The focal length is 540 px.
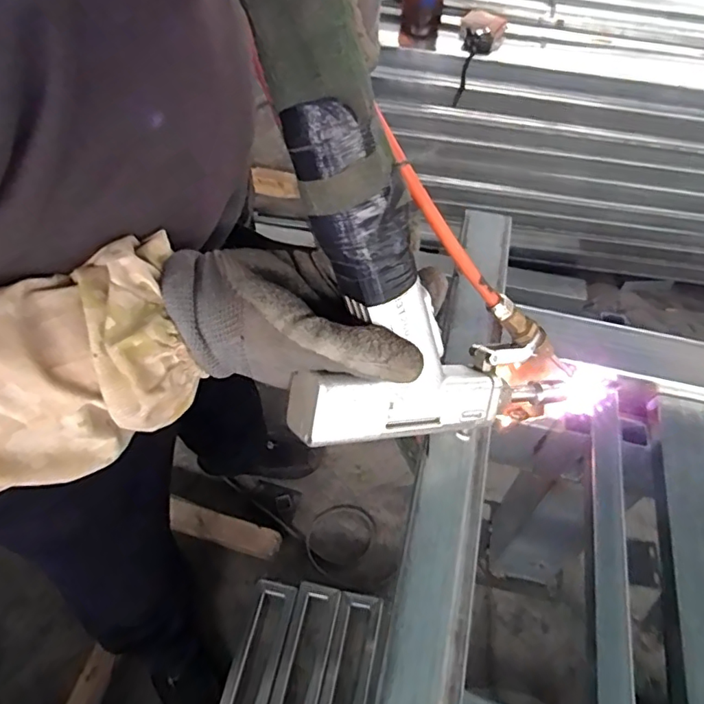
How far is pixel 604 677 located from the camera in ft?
0.984

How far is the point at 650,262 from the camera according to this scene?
1.539 meters

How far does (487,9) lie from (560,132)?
1.163 feet

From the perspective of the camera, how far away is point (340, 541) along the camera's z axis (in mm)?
1186

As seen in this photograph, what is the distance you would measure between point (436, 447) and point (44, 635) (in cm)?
115.1

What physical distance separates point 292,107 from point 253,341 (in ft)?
0.358

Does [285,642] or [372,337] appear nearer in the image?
[372,337]

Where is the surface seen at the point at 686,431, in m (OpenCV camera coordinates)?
(0.248, 0.059, 0.384)

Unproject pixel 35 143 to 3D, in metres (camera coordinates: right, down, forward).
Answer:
(-0.113, -0.075, 0.199)

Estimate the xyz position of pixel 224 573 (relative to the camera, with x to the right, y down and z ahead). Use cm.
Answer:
(-26.7, 47.0, 115.0)

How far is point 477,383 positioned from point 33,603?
1230mm

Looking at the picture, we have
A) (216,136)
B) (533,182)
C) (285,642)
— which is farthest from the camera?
(533,182)

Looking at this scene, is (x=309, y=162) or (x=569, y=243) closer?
(x=309, y=162)

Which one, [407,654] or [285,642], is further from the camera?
[285,642]

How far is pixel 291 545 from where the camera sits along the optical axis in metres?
1.193

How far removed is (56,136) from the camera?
0.204m

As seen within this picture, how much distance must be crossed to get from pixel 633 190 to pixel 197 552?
1.399 meters

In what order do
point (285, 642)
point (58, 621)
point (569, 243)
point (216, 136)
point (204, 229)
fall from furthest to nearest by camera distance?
point (569, 243) > point (58, 621) > point (285, 642) > point (204, 229) > point (216, 136)

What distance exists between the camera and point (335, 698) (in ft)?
3.203

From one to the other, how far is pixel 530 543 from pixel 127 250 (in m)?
0.556

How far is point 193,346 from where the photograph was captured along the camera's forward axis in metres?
0.276

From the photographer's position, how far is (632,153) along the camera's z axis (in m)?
1.316

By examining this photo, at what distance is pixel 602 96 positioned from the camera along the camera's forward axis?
1.237 metres
